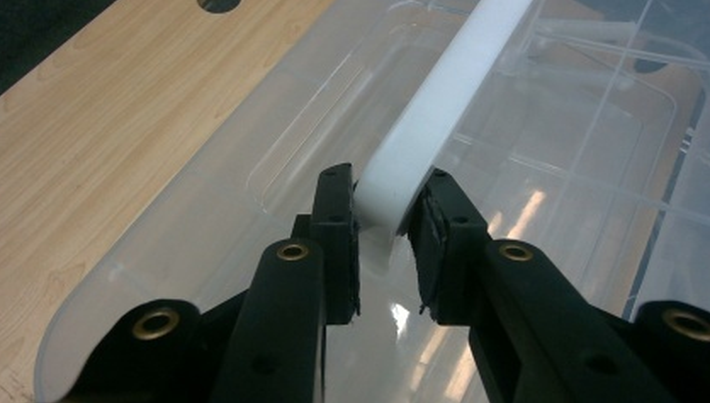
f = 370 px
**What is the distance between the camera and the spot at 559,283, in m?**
0.066 metres

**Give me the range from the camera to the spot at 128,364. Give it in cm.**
5.2 centimetres

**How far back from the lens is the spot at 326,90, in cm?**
38.1 centimetres

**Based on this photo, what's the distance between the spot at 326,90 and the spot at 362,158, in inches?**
3.4 inches

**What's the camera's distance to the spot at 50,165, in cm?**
33.5 centimetres

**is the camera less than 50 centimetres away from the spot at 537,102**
yep

